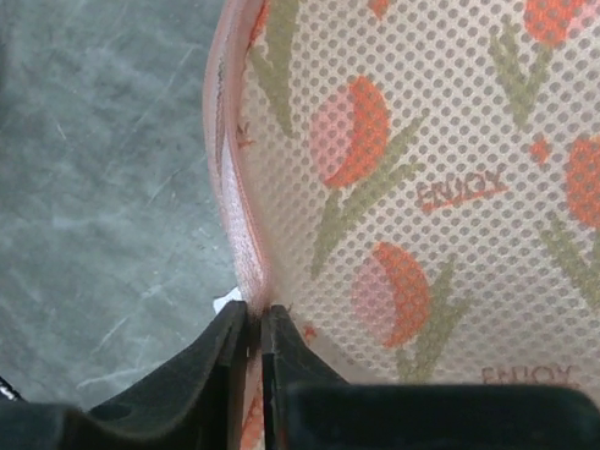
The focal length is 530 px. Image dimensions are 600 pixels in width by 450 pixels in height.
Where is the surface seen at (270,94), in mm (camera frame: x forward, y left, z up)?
(154, 9, 37)

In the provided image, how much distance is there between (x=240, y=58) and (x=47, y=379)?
18.3 centimetres

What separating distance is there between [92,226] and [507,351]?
0.545 ft

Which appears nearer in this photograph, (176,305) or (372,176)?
(372,176)

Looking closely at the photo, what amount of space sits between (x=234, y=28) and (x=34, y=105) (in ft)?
0.382

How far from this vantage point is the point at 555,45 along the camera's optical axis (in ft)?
0.428

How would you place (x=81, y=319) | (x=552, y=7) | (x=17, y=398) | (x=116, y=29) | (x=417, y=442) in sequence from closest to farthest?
1. (x=417, y=442)
2. (x=552, y=7)
3. (x=116, y=29)
4. (x=81, y=319)
5. (x=17, y=398)

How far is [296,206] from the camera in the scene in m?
0.156

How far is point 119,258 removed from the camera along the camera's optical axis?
0.218 meters

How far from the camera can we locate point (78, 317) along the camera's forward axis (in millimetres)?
230

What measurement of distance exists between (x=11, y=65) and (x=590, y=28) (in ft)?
0.696

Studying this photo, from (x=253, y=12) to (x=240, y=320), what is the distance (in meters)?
0.086

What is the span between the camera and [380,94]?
0.145 m

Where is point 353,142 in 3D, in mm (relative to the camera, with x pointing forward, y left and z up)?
(149, -15, 23)

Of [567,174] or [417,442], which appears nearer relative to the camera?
[417,442]

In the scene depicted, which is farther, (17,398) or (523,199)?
(17,398)

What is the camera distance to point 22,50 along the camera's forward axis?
0.217 meters

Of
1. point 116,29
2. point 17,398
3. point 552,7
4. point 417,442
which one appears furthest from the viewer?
point 17,398

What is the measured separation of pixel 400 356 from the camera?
15.3 centimetres

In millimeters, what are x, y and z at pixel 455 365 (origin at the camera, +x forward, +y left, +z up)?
(148, -43, -39)

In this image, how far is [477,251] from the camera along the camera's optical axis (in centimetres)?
14.4

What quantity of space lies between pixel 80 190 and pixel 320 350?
0.127m

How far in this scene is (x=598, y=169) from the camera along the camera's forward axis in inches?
5.19
